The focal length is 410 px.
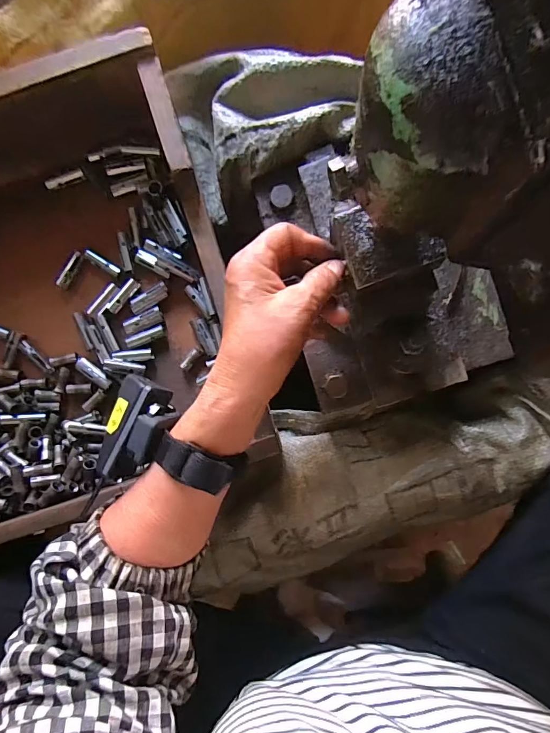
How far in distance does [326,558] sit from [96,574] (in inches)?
9.41

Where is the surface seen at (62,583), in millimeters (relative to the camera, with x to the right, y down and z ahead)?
(-131, 134, 235)

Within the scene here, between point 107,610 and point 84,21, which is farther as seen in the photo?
point 84,21

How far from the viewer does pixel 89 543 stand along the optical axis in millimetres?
257

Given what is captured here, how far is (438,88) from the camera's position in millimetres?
128

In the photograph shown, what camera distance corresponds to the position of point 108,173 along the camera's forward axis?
15.64 inches

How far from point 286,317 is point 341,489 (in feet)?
0.616

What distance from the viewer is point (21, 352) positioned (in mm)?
388

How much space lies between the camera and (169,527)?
253 millimetres

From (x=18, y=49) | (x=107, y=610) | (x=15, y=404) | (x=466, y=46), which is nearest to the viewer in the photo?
(x=466, y=46)

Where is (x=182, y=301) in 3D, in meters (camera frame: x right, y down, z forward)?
(-0.089, -0.059, 0.395)

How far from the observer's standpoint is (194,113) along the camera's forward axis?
42.5cm

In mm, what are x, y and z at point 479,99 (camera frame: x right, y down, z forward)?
(58, -74, 126)

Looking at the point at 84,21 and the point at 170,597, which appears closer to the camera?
the point at 170,597

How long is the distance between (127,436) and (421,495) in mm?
262

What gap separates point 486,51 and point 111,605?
11.90 inches

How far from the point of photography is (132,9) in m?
0.452

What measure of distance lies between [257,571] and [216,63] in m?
0.458

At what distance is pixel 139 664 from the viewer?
0.233 m

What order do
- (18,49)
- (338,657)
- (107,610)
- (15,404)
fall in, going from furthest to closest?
(18,49) → (15,404) → (338,657) → (107,610)

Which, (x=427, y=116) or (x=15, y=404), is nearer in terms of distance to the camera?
(x=427, y=116)

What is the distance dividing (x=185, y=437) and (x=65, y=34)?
46.2cm

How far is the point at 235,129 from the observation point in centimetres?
35.9
